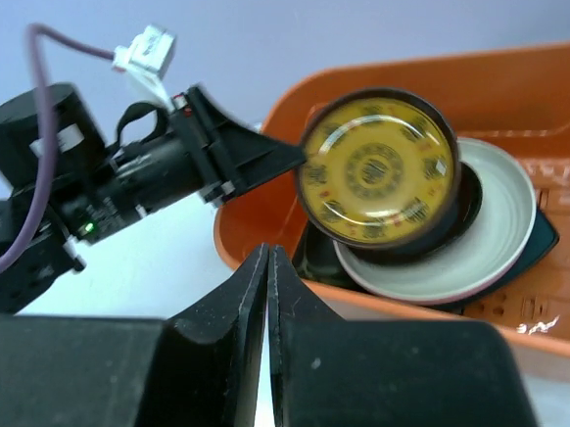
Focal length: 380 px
distance from camera to the spot at pixel x=401, y=260? Measure in inches. Number only.
15
distance from camera to the spot at pixel x=165, y=96? Measure in inches. Number only.
12
distance from camera to the spot at pixel x=403, y=42? Measure in inches. Number only.
23
distance from camera to the spot at pixel x=172, y=252? Measure in inches. Number only.
26
distance from camera to the spot at pixel x=55, y=243? Measure in inches. Number only.
11
distance from camera to the spot at pixel x=356, y=68? Measure in inches. Number only.
17
Tell me the distance from the camera to the spot at pixel x=235, y=100. Measure in inches. Number only.
29
Roughly how far is the spot at pixel x=403, y=42 from the spot at pixel x=165, y=96 in the actual scene? Measure in inches. Number only.
17
